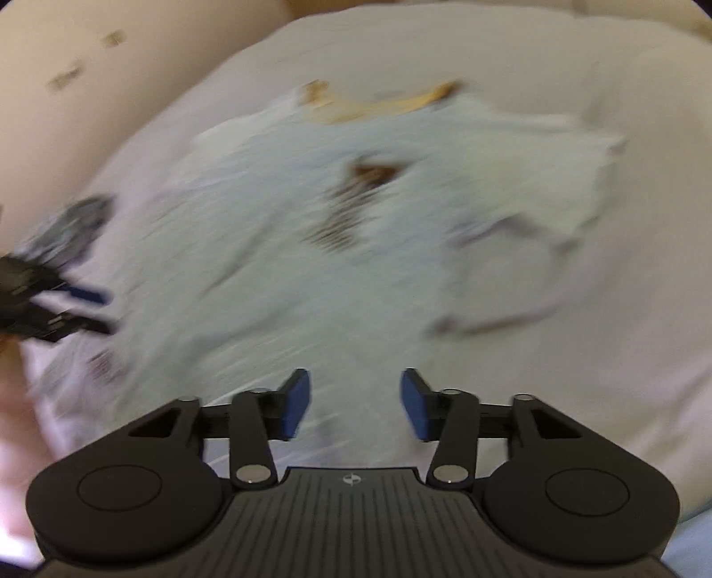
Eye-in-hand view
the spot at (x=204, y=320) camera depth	0.295 meters
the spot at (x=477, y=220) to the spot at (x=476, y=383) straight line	0.134 meters
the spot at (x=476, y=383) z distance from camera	0.208 meters
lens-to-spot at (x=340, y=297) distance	0.265 meters
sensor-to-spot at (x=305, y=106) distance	0.440 meters
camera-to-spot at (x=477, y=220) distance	0.257 meters
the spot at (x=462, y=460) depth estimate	0.062 meters
